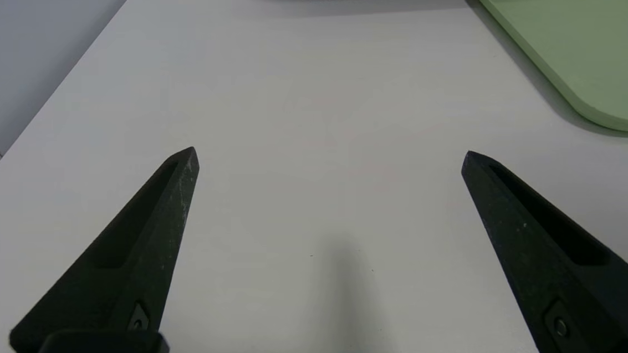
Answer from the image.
The z-distance from the camera to the spot at pixel column 208, row 308 is 17.6 centimetres.
Relative to the camera, the spot at pixel column 369, row 116 is deeper than the spot at pixel column 260, row 252 by 7.5 centimetres.
The spot at pixel column 322, row 193 has a depth from the camera of 22.3 centimetres.
The camera's distance to the spot at pixel column 163, row 1 comes out to 43.9 centimetres.
